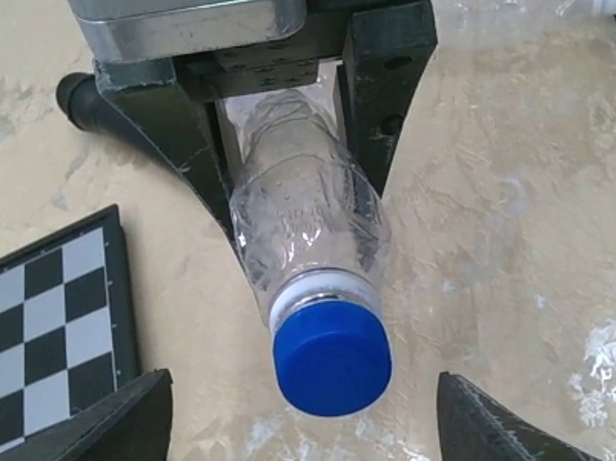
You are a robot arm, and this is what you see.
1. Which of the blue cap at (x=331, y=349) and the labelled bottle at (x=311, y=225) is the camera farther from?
The labelled bottle, it's more distant.
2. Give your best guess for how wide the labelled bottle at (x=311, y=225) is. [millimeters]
About 46 mm.
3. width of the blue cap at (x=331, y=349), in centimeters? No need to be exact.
Maybe 3 cm.
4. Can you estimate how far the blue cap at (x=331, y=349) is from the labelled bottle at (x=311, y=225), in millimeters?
My estimate is 45 mm.
